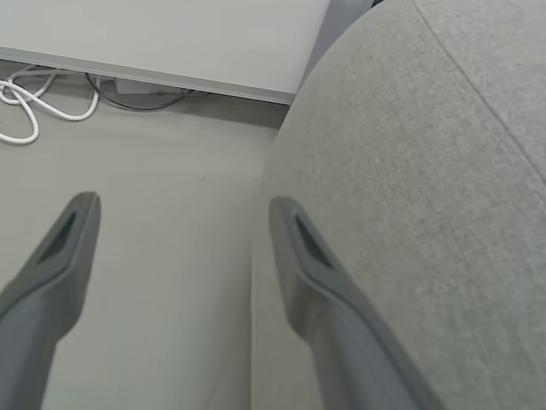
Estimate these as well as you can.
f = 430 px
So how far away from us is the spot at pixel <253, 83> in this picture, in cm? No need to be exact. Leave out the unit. 63
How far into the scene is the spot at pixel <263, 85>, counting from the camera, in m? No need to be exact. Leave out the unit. 0.63
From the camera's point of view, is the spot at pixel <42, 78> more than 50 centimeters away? yes
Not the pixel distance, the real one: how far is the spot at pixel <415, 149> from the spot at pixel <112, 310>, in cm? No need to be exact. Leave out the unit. 35
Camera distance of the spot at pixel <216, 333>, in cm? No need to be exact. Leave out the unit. 44
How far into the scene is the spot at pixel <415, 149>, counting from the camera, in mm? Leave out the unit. 190
